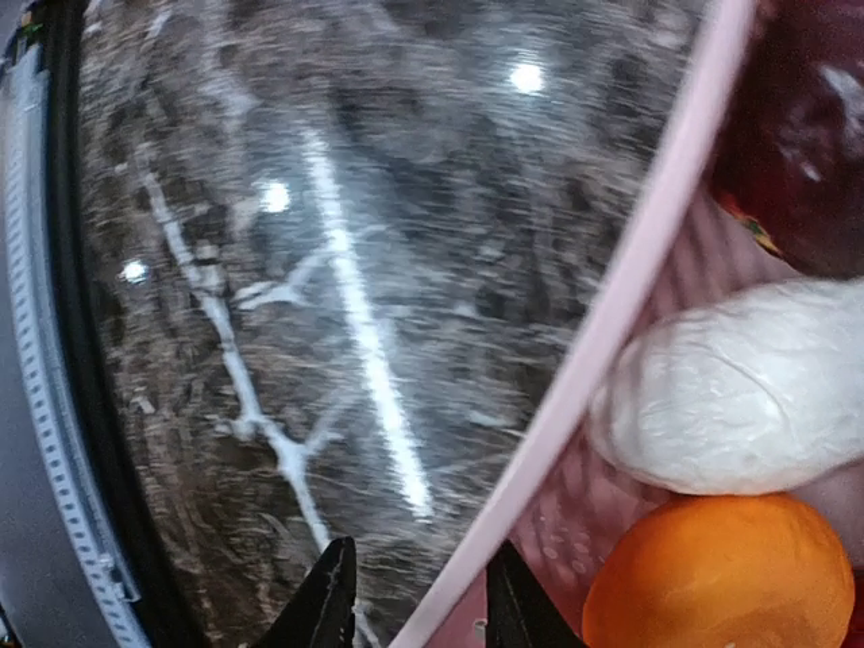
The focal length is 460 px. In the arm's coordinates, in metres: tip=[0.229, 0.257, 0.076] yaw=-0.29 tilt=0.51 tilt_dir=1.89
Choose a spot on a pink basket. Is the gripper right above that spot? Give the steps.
Pink basket: pixel (556, 493)
Where the gripper would land: (478, 467)
Gap right in the image ≈ 0.028 m
Gap up in the image ≈ -0.007 m
Image right, in the arm's axes = (cos(yaw), sin(yaw)) = (cos(-0.29), sin(-0.29)) = (0.958, -0.286)
Image up, in the arm's axes = (-sin(yaw), cos(yaw)) = (0.286, 0.958)
Move = gap right × image right + gap up × image up = 0.028 × (0.958, -0.286) + (-0.007) × (0.286, 0.958) = (0.025, -0.015) m
New position = tip + move = (0.229, 0.257) + (0.025, -0.015) = (0.254, 0.242) m
Length of the move = √(0.025² + (-0.015)²) = 0.029 m
Lined up (within 0.02 m)? 0.029 ≥ 0.02, so no
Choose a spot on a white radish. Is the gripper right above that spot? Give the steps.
White radish: pixel (736, 397)
Where the gripper would land: (478, 467)
Gap right in the image ≈ 0.071 m
Gap up in the image ≈ 0.035 m
Image right, in the arm's axes = (cos(yaw), sin(yaw)) = (cos(-0.29), sin(-0.29)) = (0.958, -0.286)
Image up, in the arm's axes = (-sin(yaw), cos(yaw)) = (0.286, 0.958)
Move = gap right × image right + gap up × image up = 0.071 × (0.958, -0.286) + 0.035 × (0.286, 0.958) = (0.078, 0.013) m
New position = tip + move = (0.229, 0.257) + (0.078, 0.013) = (0.307, 0.270) m
Length of the move = √(0.078² + 0.013²) = 0.079 m
Lined up (within 0.02 m)? 0.079 ≥ 0.02, so no
